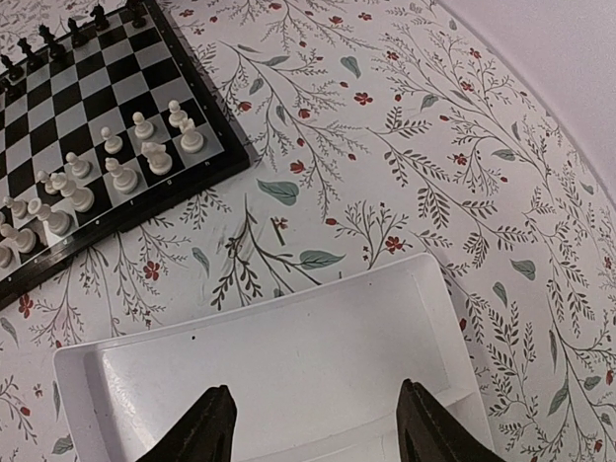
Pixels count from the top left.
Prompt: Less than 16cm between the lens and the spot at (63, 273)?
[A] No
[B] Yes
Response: A

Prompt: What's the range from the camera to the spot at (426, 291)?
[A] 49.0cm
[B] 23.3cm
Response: B

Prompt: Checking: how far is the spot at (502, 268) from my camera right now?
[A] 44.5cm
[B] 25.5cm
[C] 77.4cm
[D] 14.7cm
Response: B

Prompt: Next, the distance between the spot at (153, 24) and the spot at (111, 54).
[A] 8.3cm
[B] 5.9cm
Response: B

